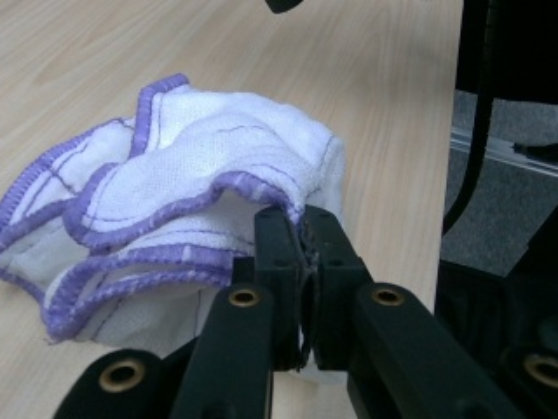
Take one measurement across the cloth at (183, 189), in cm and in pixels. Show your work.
Actual span ~ 11.6 cm
Edges: (41, 309), (287, 104)
Apparent span = sqrt((287 - 41)**2 + (309 - 104)**2) = 320 px
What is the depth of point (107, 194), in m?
0.12
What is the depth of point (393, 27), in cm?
30.7
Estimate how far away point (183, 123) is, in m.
0.16
